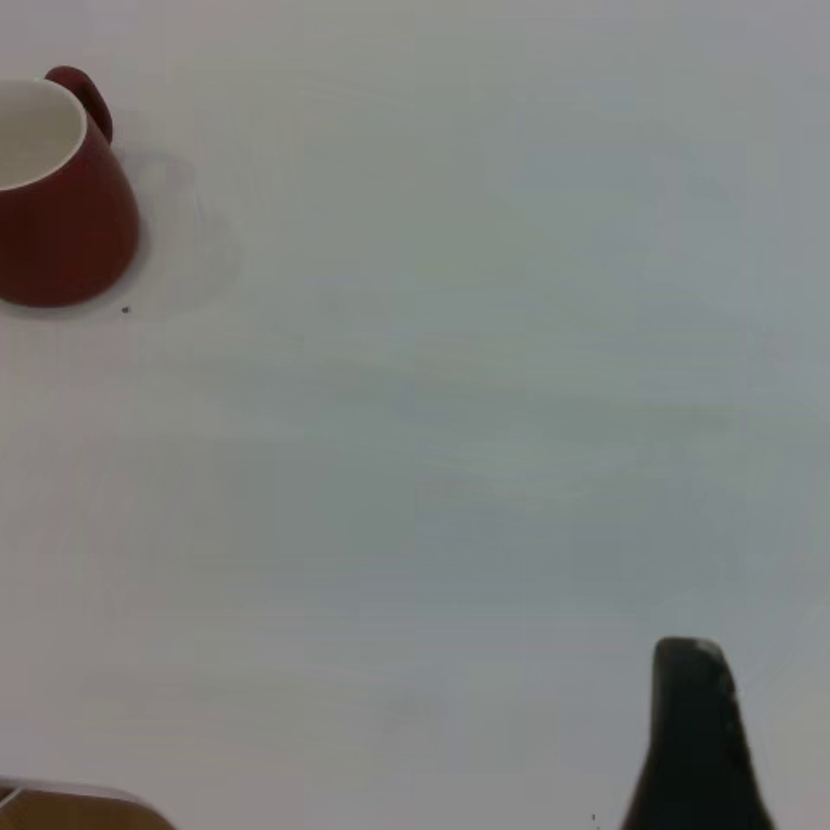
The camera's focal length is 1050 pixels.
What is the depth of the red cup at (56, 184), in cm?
54.7
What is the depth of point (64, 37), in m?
0.666
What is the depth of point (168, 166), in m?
0.615
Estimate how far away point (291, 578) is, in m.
0.492
